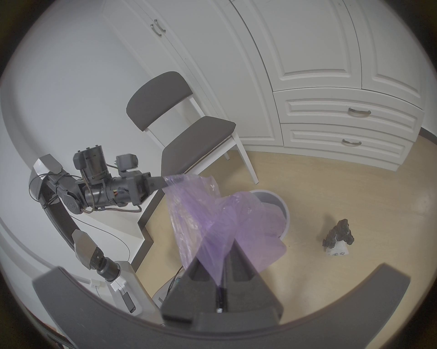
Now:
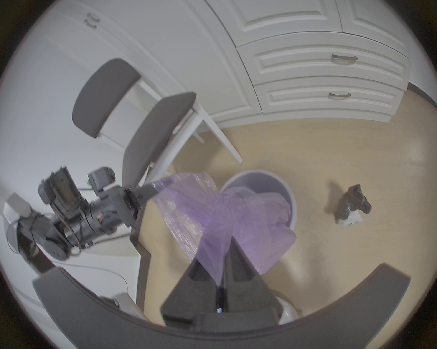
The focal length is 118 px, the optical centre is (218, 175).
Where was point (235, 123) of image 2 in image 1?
[259, 149]
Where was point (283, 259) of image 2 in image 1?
[271, 270]
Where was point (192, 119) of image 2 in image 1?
[227, 142]
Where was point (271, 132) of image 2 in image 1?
[287, 164]
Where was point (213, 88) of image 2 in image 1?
[248, 117]
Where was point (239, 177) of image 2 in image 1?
[253, 192]
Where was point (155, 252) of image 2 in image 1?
[158, 240]
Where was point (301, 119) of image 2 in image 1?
[316, 158]
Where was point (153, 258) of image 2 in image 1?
[155, 244]
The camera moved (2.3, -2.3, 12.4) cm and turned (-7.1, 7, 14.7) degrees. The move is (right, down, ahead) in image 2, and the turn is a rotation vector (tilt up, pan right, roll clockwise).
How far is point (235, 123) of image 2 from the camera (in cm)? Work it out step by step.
Match in image 1: (259, 149)
Lens distortion: small
With the camera's turn undone = (259, 149) rotated by (7.1, -7, -14.7) degrees = (235, 126)
Shift in y = 126 - 123 = 3 px, too small to triangulate
Depth by eye ≈ 74.6 cm
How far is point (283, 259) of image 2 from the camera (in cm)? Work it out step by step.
Match in image 1: (271, 270)
Lens distortion: too large to triangulate
Depth by eye ≈ 37.4 cm
